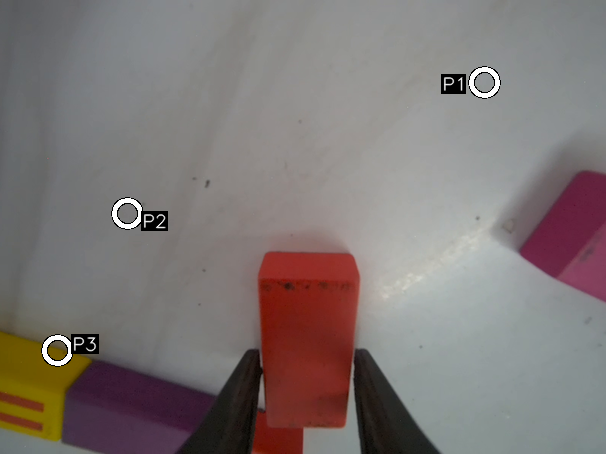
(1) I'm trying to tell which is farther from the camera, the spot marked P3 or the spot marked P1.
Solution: the spot marked P3
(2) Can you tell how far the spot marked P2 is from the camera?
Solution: 81 mm
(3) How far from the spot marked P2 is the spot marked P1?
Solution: 109 mm
